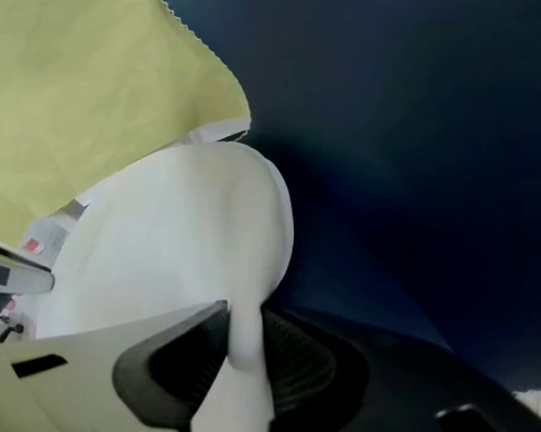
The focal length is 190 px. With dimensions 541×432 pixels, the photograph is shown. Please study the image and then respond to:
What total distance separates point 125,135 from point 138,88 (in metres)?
0.071

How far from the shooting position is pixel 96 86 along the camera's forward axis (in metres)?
0.146

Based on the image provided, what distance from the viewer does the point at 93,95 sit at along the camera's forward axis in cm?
15.0

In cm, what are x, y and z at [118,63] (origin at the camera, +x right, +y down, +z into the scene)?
(-17.5, -18.6, 14.2)

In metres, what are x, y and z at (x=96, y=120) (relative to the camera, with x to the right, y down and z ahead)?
(-0.228, -0.131, 0.173)

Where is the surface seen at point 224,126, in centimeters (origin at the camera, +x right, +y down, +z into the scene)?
(-6.8, -13.7, 26.5)

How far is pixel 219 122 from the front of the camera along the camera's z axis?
26.3 cm

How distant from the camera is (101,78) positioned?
0.143 meters

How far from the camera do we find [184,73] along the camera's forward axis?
7.48 inches

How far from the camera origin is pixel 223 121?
26.3 centimetres

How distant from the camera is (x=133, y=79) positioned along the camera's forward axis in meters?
0.166

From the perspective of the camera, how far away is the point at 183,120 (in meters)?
0.238

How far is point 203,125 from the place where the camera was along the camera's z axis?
259 mm

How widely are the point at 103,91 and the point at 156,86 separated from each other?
72 millimetres
